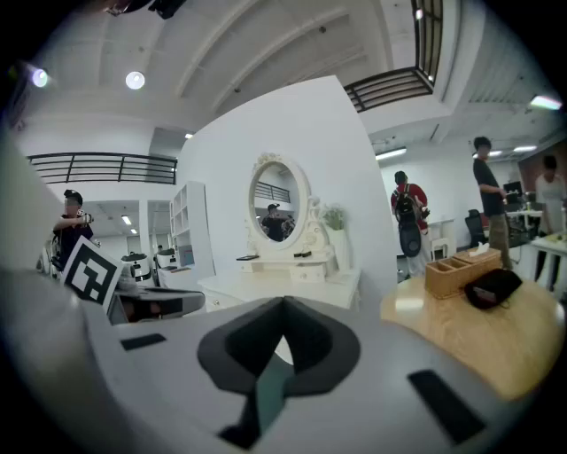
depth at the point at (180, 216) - 1771 millimetres.
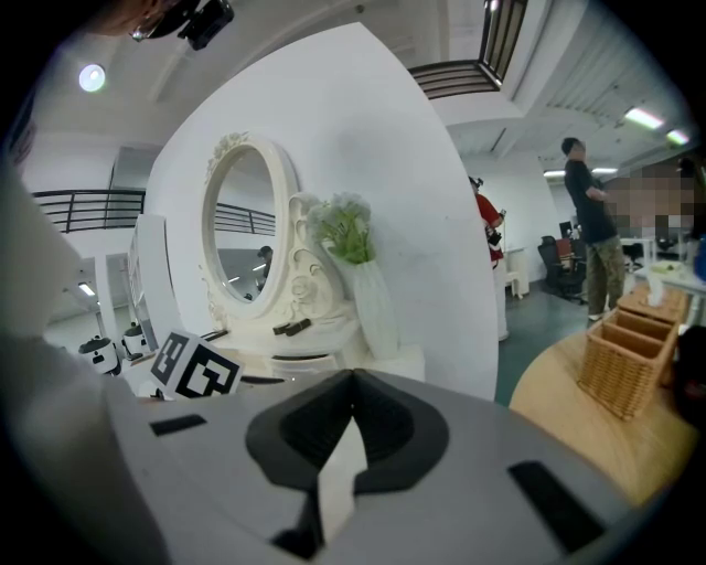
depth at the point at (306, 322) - 408 millimetres.
